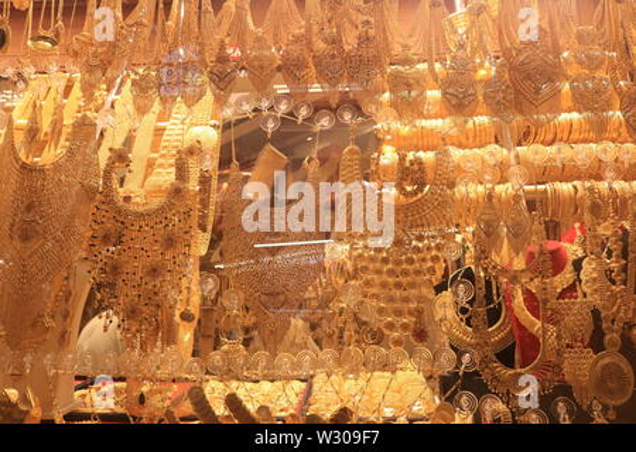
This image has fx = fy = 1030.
How long is the gold pendant at column 365, row 58 in actual size, in m? Number only.
Answer:
0.10
the gold pendant at column 365, row 58 how wide
In m, please. Number only.
Answer:
0.06
Guess how far the gold pendant at column 365, row 58 is from the lens. In m, please. Number only.
Answer:
1.62
need width of the gold necklace at column 144, row 256
In m, please. Number only.
Answer:
0.16
How much distance separates the camera from the gold necklace at column 144, row 256, in m? Number only.
Answer:
1.69
Report the longest visible dimension of the gold necklace at column 144, row 256. In m, please. Number only.
Answer:
0.33
